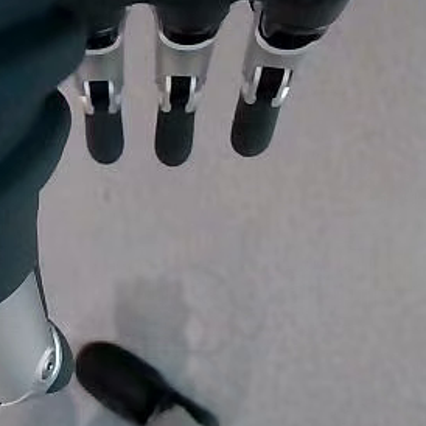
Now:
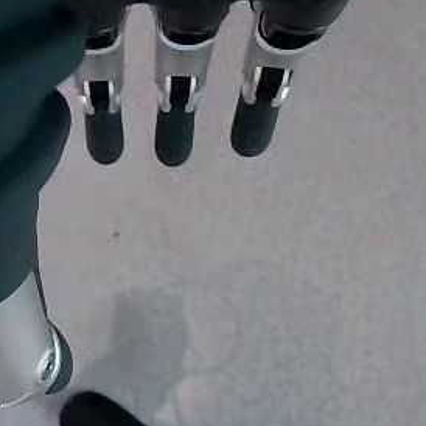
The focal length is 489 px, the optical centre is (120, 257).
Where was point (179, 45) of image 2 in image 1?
on the gripper
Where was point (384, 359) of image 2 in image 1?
[370, 283]
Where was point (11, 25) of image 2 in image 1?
on the gripper
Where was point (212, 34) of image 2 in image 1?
on the gripper
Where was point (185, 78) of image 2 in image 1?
on the gripper
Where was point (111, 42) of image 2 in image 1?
on the gripper
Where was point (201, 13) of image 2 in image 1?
on the gripper
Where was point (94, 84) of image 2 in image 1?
on the gripper
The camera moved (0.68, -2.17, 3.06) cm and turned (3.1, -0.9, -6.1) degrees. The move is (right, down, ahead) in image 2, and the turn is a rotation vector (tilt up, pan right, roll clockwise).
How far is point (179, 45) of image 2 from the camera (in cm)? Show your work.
Match in image 1: it moves with the camera, so can't triangulate
Depth ≈ 15.3 cm
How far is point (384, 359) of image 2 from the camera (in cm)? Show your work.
Match in image 1: (370, 283)
Lens distortion: small
With the camera's turn undone = (370, 283) rotated by (-3.1, 0.9, 6.1) degrees = (376, 337)
Parallax in y = 337 - 359 = -22 px
Pixels from centre = 337 - 257 = 80 px
Depth = (focal length * move down - pixels from centre * move ahead) / parallax = (489 * (-2.17) - 80 * 3.06) / (-22) = (-1061.13 - 244.8) / (-22) = -1305.93 / (-22) = 59.4 cm
